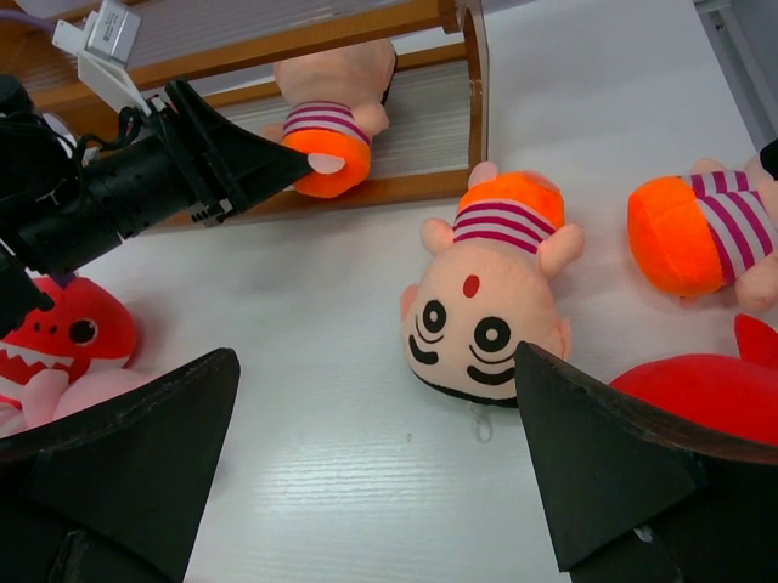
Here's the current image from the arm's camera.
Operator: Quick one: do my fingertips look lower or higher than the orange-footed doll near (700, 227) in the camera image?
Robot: Lower.
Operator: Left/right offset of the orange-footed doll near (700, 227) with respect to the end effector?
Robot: 19.7 centimeters right.
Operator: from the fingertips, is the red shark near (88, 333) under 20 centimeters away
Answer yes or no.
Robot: No.
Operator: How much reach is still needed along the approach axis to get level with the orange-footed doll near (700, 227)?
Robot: 13.8 centimeters.
